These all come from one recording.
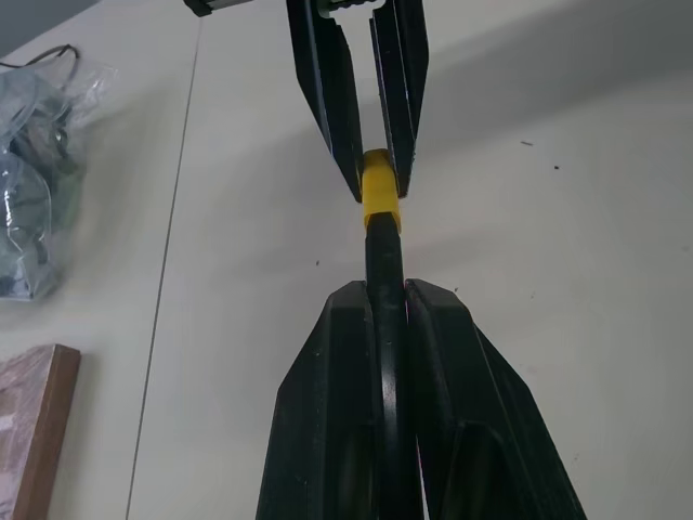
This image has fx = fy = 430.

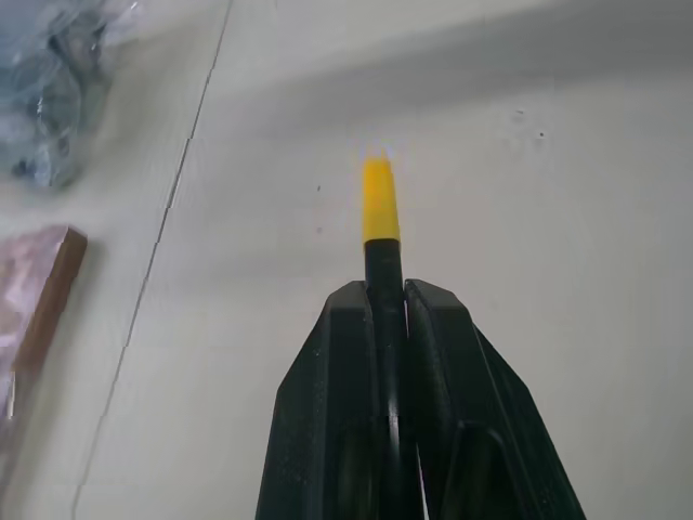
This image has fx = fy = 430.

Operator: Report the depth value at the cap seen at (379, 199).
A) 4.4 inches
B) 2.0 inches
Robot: A) 4.4 inches
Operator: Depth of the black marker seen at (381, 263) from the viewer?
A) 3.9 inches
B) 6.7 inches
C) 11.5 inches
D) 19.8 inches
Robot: A) 3.9 inches
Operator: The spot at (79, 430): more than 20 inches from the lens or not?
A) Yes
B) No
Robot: B) No
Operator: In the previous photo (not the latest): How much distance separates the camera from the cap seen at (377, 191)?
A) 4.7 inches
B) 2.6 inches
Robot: A) 4.7 inches
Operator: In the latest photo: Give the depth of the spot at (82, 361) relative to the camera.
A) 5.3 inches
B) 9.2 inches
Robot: B) 9.2 inches
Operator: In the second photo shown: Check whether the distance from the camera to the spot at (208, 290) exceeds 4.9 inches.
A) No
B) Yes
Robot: B) Yes
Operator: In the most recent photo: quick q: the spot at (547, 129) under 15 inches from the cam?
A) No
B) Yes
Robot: B) Yes
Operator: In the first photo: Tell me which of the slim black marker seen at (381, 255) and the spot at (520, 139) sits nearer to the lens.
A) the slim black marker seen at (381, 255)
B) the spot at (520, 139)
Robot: A) the slim black marker seen at (381, 255)
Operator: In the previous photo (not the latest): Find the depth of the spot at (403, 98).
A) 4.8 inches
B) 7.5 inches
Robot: A) 4.8 inches
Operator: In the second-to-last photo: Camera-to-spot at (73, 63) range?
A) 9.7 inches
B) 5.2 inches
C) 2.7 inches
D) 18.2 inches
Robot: D) 18.2 inches
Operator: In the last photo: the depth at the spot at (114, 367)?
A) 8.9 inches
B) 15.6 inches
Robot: A) 8.9 inches
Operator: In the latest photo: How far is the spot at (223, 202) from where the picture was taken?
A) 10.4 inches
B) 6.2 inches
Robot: A) 10.4 inches
